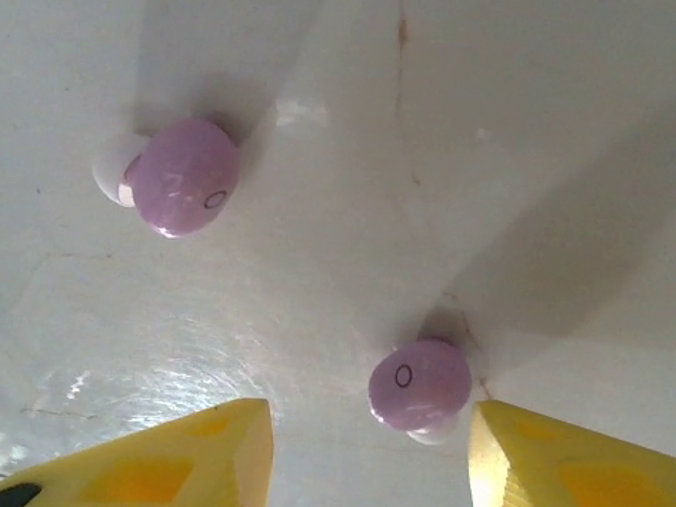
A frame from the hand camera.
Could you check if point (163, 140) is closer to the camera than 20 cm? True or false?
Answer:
True
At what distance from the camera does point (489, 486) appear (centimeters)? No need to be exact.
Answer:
8
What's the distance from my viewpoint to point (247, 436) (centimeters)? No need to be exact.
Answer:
8
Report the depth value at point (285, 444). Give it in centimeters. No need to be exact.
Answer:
16
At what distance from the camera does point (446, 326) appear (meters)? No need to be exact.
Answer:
0.11
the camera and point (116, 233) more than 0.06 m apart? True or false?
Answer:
True
